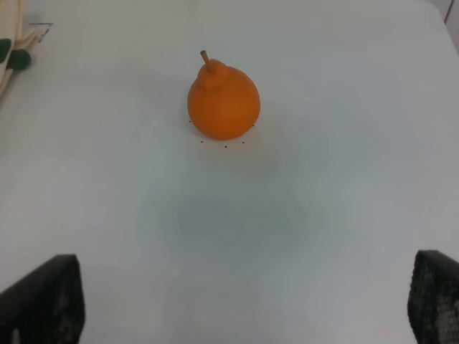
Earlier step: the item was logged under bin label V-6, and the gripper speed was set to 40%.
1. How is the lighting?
Soft, with faint reflections on the surface
2. What would you say the width of the orange @ [223, 100] is in millimetres? A rough figure will do.
Around 70 mm, I'd say.
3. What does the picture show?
A round orange object with a short stem sits on a pale, glossy surface, with dark gripper tips at the lower corners and a partly visible item at the upper left.
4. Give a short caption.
Round, stemmed object on a pale surface
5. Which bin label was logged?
V-6
